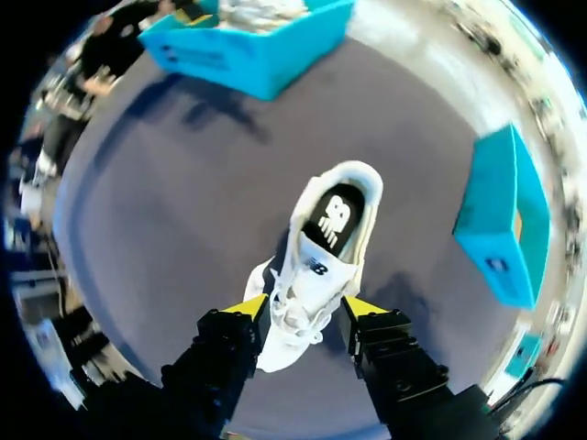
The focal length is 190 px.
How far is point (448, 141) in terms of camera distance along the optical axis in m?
0.31

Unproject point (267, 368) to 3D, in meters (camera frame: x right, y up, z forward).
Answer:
(-0.052, -0.192, 0.202)

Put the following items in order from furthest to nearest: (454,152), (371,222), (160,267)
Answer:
(454,152) > (160,267) > (371,222)

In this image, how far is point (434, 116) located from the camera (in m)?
0.31

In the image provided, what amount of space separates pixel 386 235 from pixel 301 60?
1.087 feet

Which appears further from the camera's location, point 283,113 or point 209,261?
point 283,113

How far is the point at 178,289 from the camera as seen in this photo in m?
0.24

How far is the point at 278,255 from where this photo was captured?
0.865ft

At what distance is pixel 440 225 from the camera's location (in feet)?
0.96

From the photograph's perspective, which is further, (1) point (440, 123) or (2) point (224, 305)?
(1) point (440, 123)

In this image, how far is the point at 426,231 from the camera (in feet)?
0.95

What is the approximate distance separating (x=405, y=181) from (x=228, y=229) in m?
0.29

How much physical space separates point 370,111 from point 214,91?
0.29 meters

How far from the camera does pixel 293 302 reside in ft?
0.57

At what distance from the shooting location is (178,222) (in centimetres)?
25.2

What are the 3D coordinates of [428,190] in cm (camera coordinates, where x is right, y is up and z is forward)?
(22.0, 6.3, 29.4)

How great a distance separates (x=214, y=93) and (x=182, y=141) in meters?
0.11

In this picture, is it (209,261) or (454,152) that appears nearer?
(209,261)

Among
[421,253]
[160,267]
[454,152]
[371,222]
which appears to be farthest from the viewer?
[454,152]

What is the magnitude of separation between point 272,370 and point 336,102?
0.43 metres

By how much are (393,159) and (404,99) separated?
6.53 inches

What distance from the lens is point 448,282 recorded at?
0.29 metres

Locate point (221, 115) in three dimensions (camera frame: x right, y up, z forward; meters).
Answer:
(-0.144, 0.186, 0.267)
